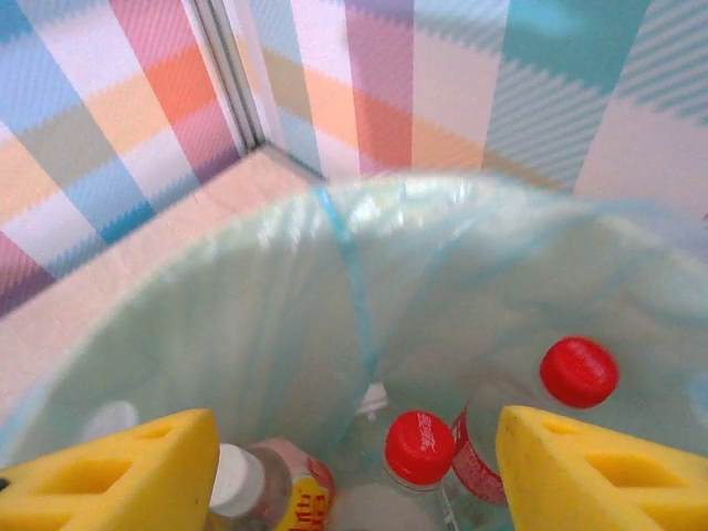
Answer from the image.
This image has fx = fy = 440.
find the forward offset of the bin near column 245, row 321 from the fingertips along the approach axis
Tell me briefly. 11.6 cm or so.
how much do we shift the wrist sideways to center the fingers on the bin near column 245, row 321
Tell me briefly. Estimate: 5.4 cm to the left.
